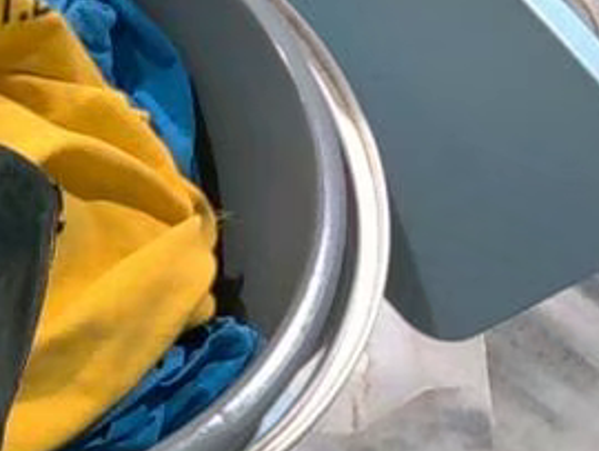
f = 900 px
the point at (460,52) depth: 419 mm
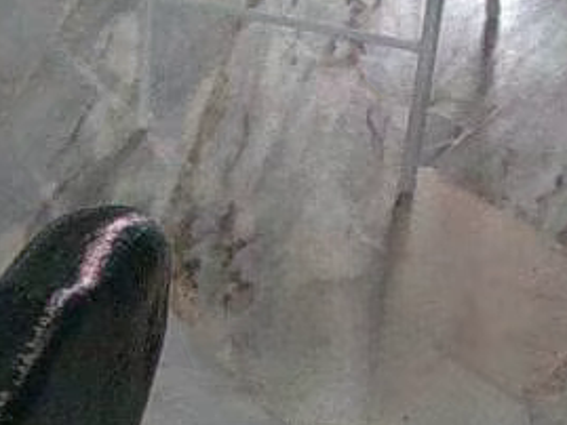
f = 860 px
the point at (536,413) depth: 839 mm
